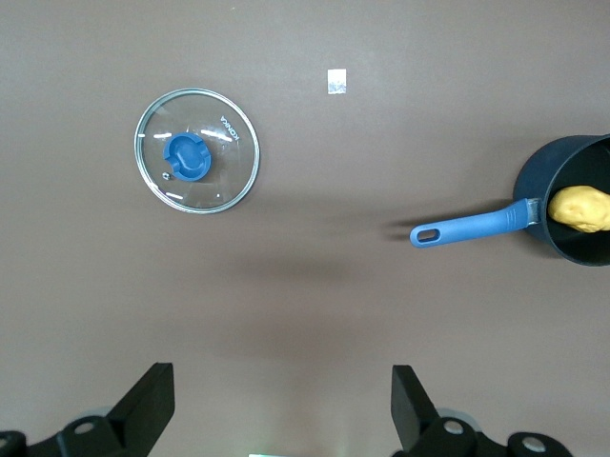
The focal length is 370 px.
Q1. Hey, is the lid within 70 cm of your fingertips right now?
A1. yes

